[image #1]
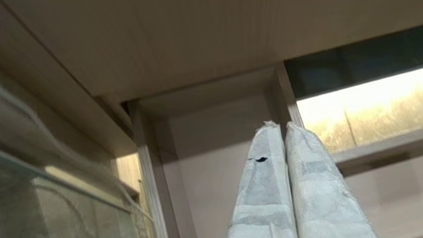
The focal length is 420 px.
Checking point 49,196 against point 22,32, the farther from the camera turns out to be point 49,196.
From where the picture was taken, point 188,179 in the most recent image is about 0.801 metres away.
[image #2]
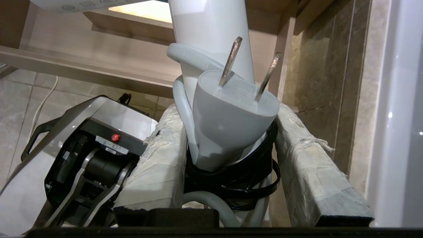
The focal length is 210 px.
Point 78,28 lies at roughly 0.779 metres from the camera.
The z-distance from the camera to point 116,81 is 0.649 metres.
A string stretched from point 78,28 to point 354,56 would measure 0.902 metres.
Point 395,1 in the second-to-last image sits 0.581 metres from the camera.
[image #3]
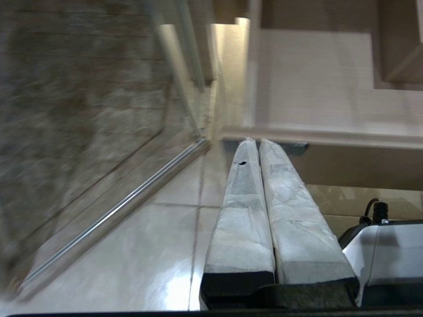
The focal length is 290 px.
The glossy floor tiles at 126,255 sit 0.723 metres from the camera.
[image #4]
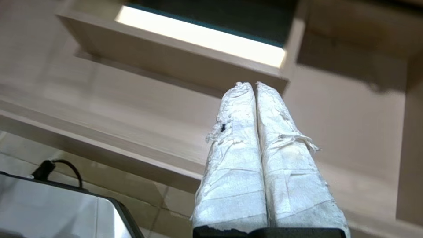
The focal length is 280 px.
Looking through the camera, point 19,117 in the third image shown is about 0.839 metres away.
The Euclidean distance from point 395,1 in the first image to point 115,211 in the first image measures 0.671 metres.
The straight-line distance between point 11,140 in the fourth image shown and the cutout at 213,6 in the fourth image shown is 0.666 metres.
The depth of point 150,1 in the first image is 0.448 metres.
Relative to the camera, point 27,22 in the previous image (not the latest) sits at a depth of 0.938 metres.
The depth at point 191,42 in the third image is 0.608 metres.
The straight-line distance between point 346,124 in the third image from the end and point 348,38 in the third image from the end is 0.243 metres.
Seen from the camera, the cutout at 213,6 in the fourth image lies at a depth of 0.699 metres.
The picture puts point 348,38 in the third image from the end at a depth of 0.571 metres.
